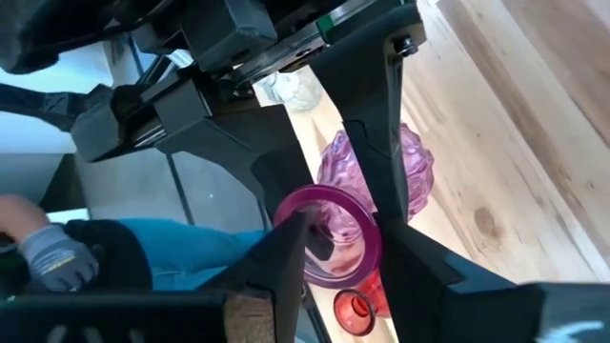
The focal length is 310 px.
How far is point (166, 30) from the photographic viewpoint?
99mm

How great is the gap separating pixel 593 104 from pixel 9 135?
3.63 m

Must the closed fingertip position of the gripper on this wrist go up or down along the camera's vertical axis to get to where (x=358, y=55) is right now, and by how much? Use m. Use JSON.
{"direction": "up", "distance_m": 0.052}

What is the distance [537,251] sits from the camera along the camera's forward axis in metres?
0.28

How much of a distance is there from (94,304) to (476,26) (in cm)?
36.0

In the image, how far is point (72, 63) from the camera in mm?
2572

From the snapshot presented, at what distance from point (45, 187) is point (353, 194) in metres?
3.92

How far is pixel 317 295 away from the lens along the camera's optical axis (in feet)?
1.42

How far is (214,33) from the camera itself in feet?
0.30

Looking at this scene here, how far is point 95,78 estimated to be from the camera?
105.66 inches

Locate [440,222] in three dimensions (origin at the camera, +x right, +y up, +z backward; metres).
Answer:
(0.138, -0.054, -0.330)

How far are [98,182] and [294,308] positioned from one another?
3512 millimetres

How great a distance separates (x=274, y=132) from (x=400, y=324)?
9.0cm

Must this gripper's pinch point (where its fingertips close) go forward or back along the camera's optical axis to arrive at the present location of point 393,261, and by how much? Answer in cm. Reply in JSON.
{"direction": "back", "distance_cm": 2.4}

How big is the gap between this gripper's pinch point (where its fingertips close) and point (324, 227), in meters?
0.01

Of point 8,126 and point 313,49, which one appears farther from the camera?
point 8,126

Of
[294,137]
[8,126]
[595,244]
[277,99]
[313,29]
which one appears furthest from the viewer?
[8,126]

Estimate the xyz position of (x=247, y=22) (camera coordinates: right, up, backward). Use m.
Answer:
(-0.019, 0.044, -0.090)

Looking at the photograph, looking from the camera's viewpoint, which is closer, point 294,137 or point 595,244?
point 294,137

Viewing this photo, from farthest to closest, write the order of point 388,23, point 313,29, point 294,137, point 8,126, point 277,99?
point 8,126, point 277,99, point 294,137, point 313,29, point 388,23

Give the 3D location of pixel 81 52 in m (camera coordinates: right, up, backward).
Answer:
(-1.990, 1.034, -2.645)

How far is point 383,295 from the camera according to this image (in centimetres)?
30.5

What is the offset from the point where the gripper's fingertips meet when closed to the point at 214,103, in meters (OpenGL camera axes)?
(-0.047, 0.045, -0.007)

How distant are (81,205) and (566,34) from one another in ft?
12.24

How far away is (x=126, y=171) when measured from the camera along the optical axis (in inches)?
100.21

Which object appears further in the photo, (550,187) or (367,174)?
(550,187)

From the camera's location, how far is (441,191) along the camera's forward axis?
1.074 feet
